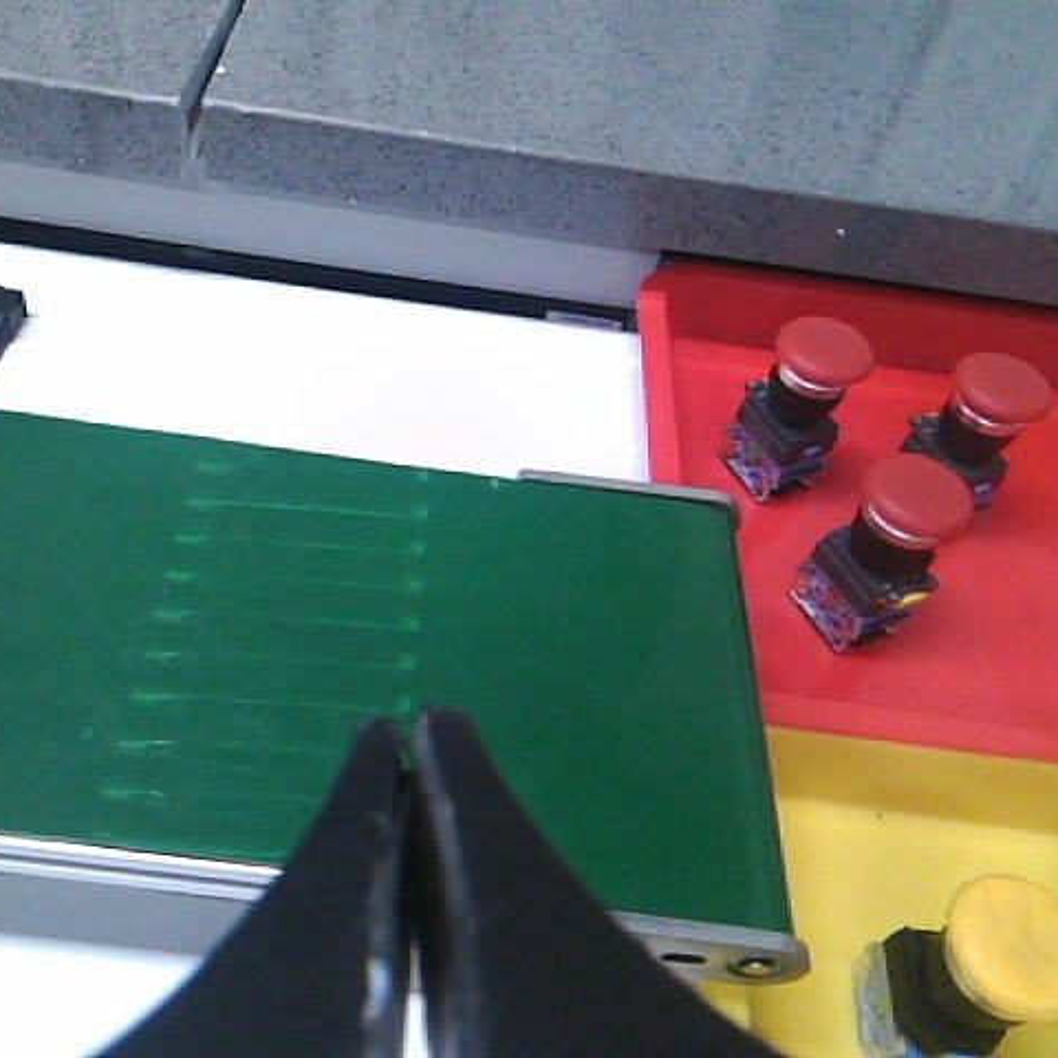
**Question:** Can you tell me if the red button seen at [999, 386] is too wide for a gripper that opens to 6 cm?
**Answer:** no

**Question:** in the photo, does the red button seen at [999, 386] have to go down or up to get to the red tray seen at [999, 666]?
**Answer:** down

